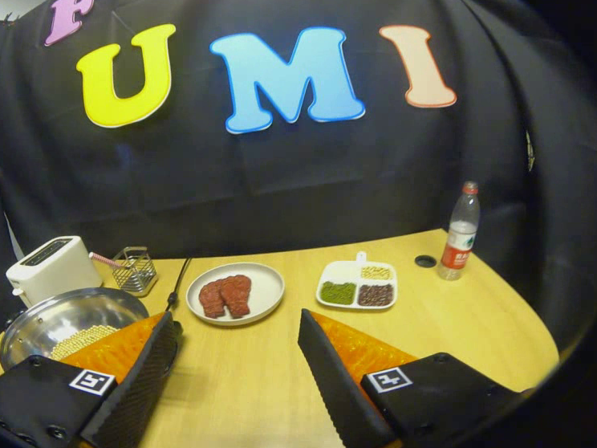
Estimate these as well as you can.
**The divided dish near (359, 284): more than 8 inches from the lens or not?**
Yes.

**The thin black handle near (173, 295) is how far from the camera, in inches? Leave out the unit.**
18.9

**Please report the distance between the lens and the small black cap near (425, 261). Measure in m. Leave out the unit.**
0.585

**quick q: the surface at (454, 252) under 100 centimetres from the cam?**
Yes.

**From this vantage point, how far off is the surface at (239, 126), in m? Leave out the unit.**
0.591

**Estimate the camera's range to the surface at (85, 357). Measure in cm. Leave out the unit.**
6.9

